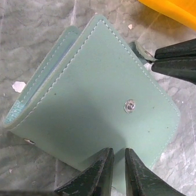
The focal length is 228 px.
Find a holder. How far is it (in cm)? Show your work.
Position in the image: (103, 100)
Endpoints: (65, 162), (137, 57)
Size in the image = √((137 - 65)² + (162 - 57)²) = 127 px
Actual size ≈ 7.7 cm
Distance = focal length · actual size / size in the image = 228 · 7.7 / 127 = 13.8 cm
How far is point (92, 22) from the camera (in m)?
0.115
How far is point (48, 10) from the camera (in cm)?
13.4
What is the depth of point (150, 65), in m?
0.194
